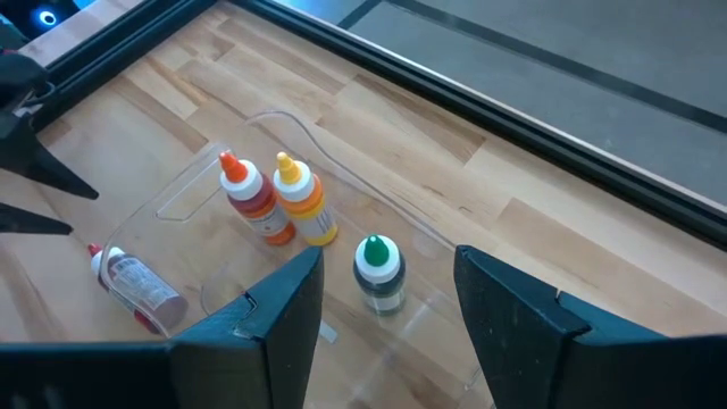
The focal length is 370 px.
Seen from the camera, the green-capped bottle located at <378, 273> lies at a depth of 22.1 cm.
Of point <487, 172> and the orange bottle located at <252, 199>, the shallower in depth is the orange bottle located at <252, 199>.
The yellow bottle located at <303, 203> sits 27.1 cm from the camera.
